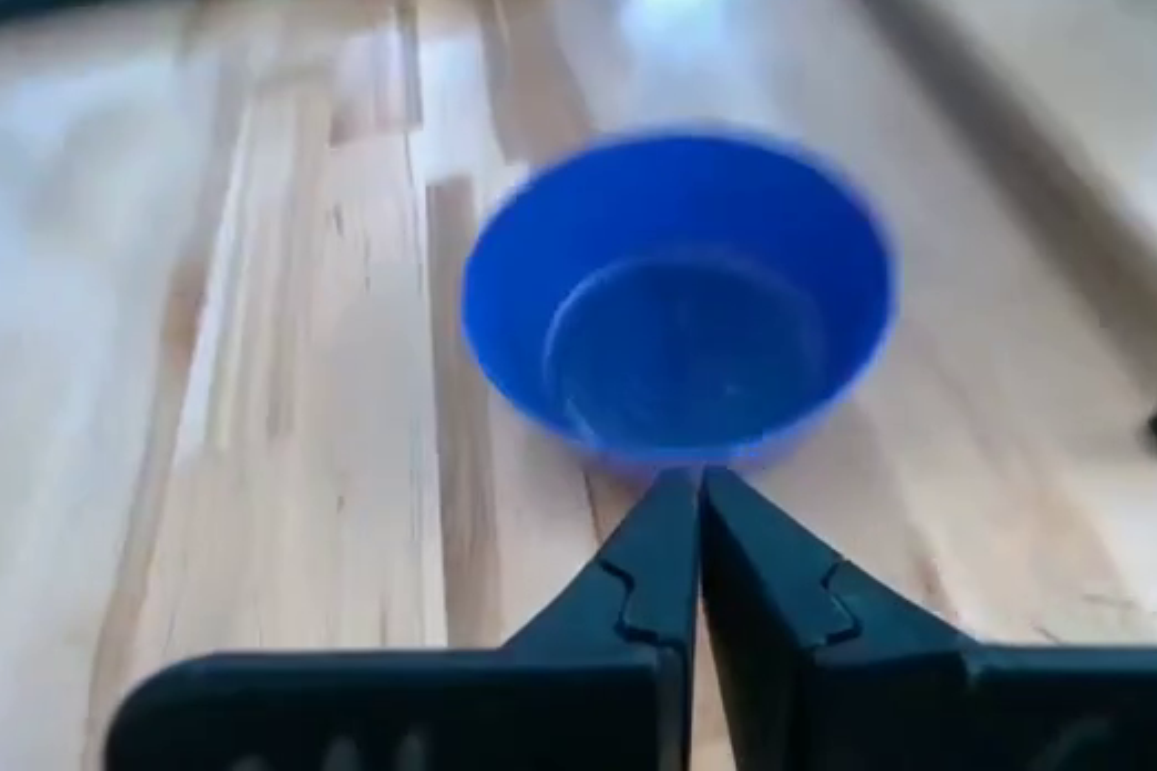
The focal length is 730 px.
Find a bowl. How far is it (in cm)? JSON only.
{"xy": [677, 271], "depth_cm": 24.9}
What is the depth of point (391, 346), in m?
0.249
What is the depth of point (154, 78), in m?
0.358
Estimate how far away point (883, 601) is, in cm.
6.6
